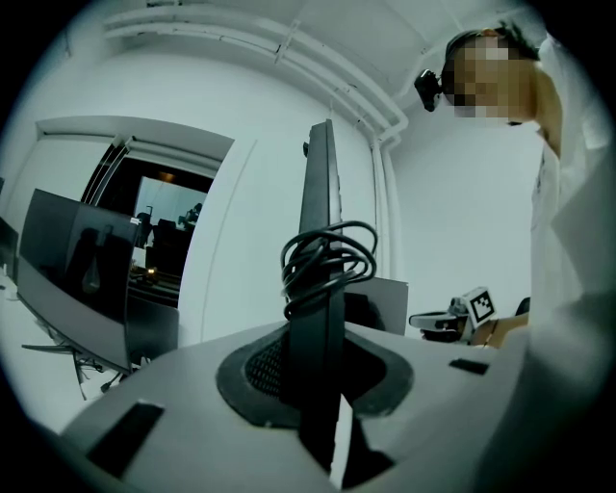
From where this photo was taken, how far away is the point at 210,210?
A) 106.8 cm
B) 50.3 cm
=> B
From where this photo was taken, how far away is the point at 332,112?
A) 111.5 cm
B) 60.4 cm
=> A
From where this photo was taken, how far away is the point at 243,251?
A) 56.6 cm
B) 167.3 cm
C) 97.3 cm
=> A
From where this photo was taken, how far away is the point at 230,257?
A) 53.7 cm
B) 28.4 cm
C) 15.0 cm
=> A
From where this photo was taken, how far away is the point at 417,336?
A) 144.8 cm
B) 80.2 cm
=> B
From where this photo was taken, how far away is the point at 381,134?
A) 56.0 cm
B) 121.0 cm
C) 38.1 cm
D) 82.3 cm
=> B
